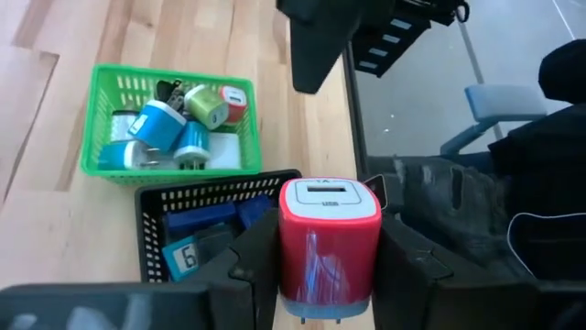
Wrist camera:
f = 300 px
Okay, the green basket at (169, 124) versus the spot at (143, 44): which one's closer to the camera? green basket at (169, 124)
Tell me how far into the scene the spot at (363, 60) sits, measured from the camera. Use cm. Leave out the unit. 73.0
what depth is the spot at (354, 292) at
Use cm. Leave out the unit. 8.1
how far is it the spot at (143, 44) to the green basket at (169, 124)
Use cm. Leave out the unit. 16.4
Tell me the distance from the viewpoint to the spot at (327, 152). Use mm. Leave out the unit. 398
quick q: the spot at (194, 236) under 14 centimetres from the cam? No
